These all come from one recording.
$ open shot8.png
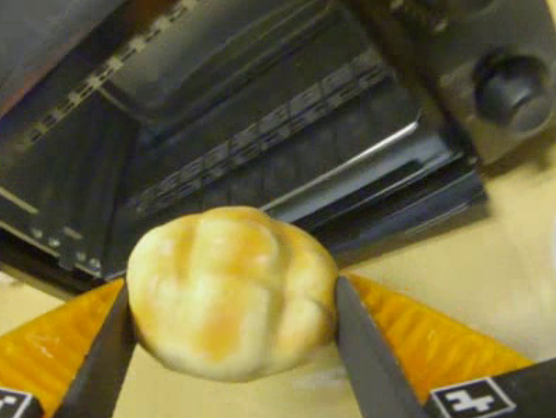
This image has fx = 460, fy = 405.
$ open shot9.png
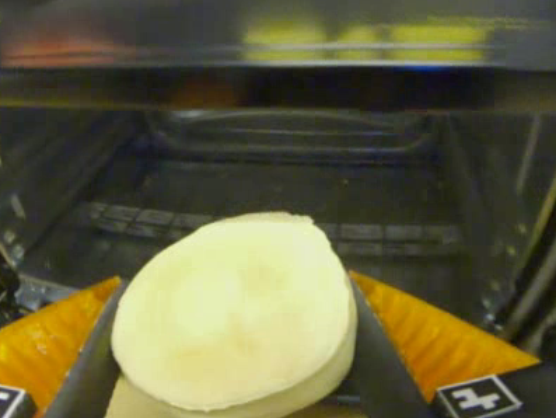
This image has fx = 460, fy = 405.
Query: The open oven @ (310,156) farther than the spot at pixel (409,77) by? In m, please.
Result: 0.257
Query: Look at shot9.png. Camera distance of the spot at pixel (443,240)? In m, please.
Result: 0.263
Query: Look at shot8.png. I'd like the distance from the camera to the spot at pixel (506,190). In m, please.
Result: 0.249
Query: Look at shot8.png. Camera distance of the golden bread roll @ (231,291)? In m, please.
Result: 0.131
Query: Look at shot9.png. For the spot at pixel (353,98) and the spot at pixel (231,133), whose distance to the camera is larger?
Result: spot at pixel (231,133)
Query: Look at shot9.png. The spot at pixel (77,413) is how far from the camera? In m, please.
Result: 0.086
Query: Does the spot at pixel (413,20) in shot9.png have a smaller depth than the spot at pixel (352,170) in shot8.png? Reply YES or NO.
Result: YES
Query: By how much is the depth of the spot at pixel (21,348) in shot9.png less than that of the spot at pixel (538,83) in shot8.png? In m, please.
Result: 0.081
